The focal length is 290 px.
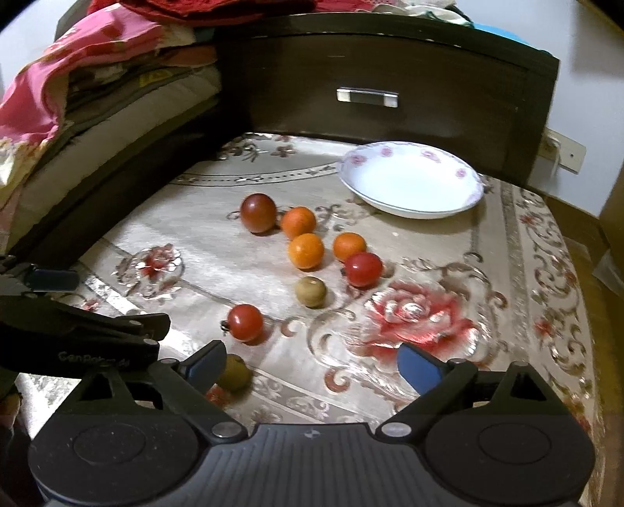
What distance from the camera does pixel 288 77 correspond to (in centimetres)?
38.8

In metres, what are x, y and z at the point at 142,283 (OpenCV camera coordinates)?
(-0.174, 0.009, 0.259)

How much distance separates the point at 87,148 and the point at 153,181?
0.410ft

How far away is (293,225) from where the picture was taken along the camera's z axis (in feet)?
0.90

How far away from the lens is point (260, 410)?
0.18 meters

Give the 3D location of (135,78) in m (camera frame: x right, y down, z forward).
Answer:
(-0.265, -0.294, 0.295)

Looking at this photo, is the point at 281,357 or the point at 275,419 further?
the point at 281,357

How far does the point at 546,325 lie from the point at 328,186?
0.30 metres

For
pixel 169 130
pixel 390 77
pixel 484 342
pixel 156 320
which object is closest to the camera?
pixel 156 320

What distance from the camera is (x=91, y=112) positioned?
0.25m

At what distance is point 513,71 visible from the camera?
0.786 feet

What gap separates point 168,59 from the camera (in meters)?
0.33

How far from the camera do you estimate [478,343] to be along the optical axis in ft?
0.65

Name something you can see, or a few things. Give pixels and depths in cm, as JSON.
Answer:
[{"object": "greenish fruit", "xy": [311, 291], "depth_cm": 22.4}, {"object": "white plate", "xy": [410, 183], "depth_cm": 34.6}, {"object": "dark red tomato", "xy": [257, 213], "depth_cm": 28.3}]

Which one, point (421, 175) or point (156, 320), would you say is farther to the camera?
point (421, 175)

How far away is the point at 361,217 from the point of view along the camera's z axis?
315 mm

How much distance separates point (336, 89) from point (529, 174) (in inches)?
12.77

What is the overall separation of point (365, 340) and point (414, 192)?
21.2 centimetres
